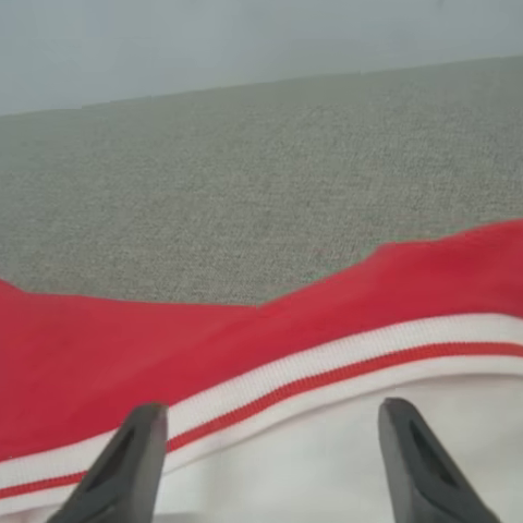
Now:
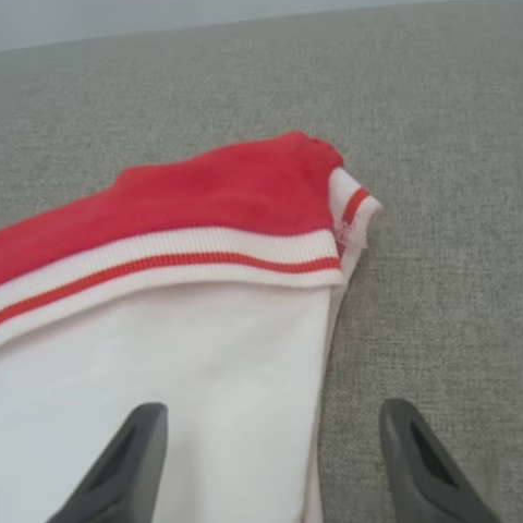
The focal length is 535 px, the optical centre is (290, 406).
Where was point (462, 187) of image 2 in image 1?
out of view
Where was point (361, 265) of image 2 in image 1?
out of view
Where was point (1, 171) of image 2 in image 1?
[225, 226]
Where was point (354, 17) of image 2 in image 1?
out of view
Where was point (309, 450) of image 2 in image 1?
out of view
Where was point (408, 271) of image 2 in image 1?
out of view
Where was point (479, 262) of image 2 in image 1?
out of view
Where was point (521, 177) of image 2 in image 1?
out of view
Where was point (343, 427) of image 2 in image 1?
out of view
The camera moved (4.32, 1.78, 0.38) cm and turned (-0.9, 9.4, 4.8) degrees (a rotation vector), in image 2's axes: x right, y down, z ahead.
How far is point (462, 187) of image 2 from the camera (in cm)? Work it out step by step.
Match in image 1: out of view, so can't triangulate
Depth ≈ 16.0 cm
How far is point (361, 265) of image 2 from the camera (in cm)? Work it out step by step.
Match in image 1: out of view, so can't triangulate
Depth ≈ 14.7 cm
